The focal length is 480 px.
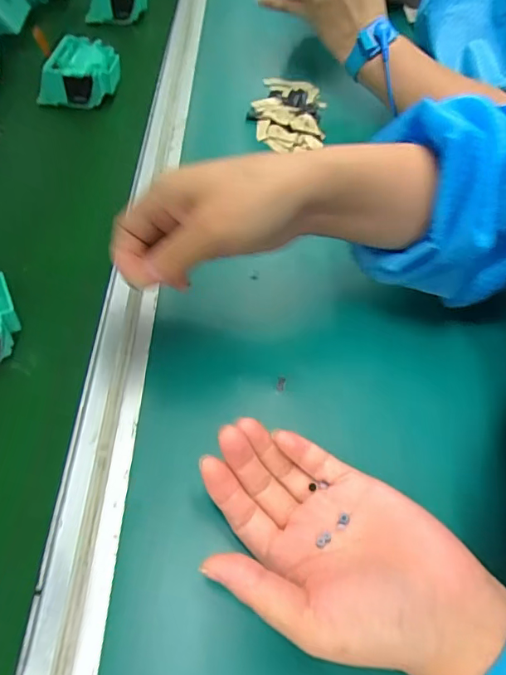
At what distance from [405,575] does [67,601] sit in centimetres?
17.7

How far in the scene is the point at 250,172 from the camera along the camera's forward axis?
0.885ft

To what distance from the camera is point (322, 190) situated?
28.4 cm

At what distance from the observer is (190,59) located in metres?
0.575

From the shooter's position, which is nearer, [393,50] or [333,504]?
[333,504]

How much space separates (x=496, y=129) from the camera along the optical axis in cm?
30.0

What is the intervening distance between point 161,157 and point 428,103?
0.863ft

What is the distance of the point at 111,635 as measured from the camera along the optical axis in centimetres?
25.1

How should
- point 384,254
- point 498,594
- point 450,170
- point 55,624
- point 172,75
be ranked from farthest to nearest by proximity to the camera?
1. point 172,75
2. point 384,254
3. point 450,170
4. point 55,624
5. point 498,594

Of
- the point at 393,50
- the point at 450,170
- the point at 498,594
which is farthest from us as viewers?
the point at 393,50

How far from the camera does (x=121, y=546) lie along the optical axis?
0.275 meters

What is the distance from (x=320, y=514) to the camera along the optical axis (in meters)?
0.265

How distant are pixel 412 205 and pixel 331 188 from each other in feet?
0.195

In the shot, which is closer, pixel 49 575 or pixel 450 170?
pixel 49 575

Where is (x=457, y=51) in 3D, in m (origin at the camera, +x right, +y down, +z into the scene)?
(0.236, -0.330, 0.549)

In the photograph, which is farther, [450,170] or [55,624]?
[450,170]

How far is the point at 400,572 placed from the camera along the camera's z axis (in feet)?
0.728

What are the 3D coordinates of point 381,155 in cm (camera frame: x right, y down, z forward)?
(8.0, -11.3, 29.6)

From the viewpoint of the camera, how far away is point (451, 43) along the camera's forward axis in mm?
552

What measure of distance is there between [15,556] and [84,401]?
103mm

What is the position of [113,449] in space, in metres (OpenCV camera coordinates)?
(-0.090, 0.072, 0.305)

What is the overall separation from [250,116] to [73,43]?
0.650 feet

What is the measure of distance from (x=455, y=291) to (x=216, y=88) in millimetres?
433
